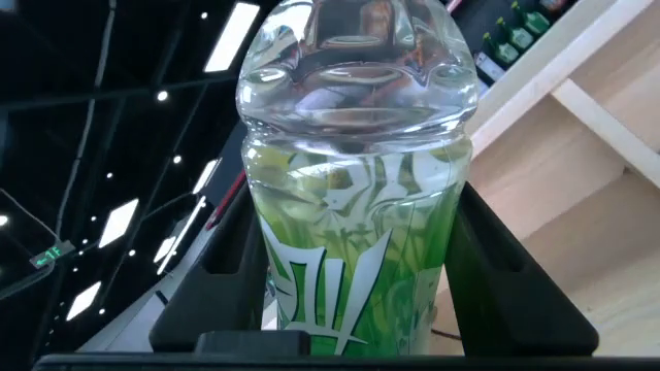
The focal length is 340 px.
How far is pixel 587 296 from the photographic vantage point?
319 millimetres

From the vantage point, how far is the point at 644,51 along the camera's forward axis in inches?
12.84

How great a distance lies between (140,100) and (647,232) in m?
3.480

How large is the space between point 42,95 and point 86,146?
65.3 cm

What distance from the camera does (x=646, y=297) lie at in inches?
10.83

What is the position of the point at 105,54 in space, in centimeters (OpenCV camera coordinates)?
(-167.5, -98.4, 249.6)

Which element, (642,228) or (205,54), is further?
(205,54)

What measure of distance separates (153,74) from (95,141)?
799mm

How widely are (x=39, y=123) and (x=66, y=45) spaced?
65.5 cm

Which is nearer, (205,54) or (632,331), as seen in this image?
(632,331)

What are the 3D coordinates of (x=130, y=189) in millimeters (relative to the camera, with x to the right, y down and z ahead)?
(-2240, 53, 3769)

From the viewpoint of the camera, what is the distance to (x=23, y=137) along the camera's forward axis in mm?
2477

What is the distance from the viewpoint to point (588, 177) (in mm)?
408

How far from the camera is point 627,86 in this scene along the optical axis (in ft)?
1.134

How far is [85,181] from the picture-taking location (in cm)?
318.0

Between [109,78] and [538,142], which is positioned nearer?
[538,142]

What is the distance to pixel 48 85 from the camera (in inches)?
93.01

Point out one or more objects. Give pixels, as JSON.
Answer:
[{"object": "bottle", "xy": [355, 196]}]
